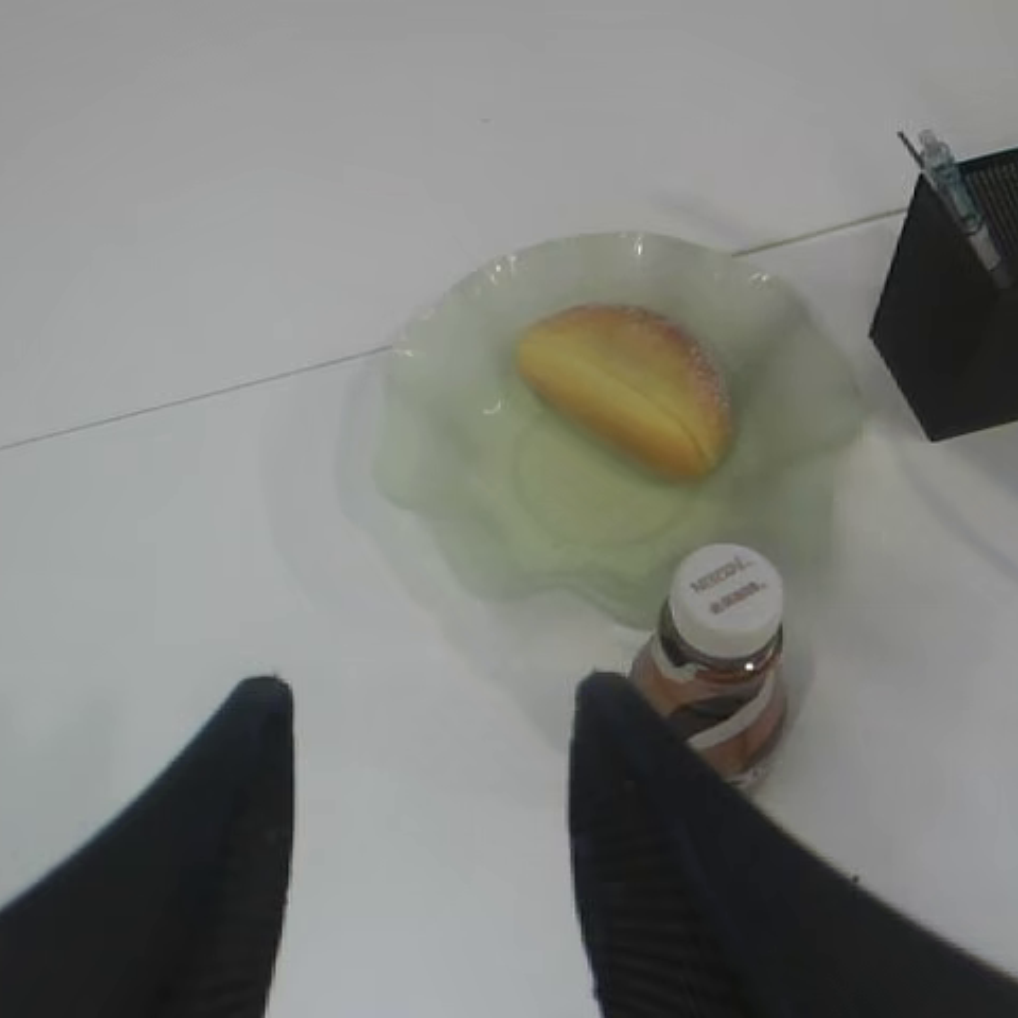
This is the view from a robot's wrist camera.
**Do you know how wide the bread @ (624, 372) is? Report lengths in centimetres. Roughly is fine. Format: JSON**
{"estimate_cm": 6}

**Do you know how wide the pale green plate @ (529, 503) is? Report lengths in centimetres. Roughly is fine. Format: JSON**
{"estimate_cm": 21}

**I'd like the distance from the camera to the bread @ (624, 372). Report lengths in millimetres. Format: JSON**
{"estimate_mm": 486}

